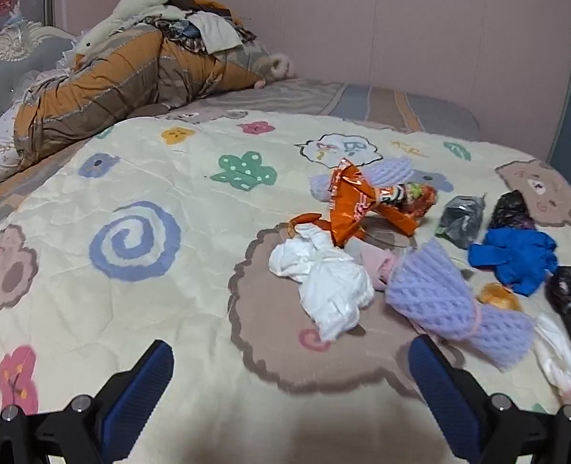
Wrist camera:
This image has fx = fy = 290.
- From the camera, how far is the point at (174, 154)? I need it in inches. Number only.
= 17.3
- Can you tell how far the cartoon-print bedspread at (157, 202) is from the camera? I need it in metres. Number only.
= 0.339
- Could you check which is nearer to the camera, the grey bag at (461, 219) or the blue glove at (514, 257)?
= blue glove
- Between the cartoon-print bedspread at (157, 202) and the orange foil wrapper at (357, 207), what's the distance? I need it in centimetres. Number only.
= 23.7
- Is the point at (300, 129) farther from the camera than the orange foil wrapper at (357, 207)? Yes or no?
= yes
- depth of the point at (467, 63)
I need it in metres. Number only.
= 1.174
